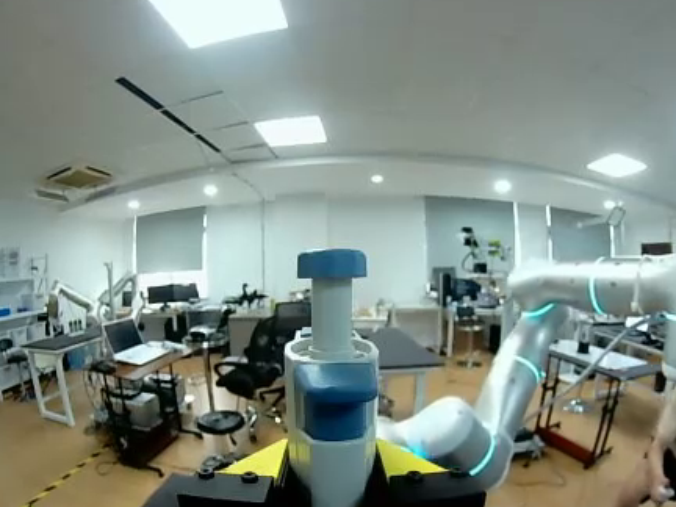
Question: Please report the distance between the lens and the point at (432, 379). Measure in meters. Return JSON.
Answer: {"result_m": 3.61}

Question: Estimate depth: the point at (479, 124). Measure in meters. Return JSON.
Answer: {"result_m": 2.78}

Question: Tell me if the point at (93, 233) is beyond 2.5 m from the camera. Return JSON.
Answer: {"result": true}

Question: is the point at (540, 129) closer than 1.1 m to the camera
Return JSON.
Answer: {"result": false}

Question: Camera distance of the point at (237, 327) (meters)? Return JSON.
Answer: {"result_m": 3.86}

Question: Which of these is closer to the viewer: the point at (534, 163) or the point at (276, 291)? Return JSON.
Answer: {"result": "point at (534, 163)"}

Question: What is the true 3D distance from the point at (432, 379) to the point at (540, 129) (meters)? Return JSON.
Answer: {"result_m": 3.02}

